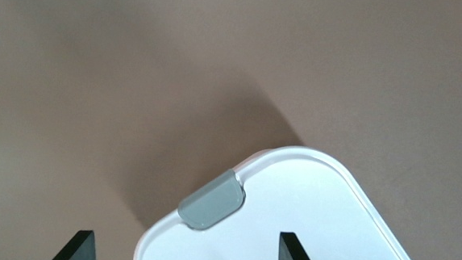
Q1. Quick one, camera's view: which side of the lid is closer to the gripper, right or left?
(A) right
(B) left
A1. (B)

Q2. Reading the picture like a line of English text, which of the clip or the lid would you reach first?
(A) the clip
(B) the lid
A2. (A)

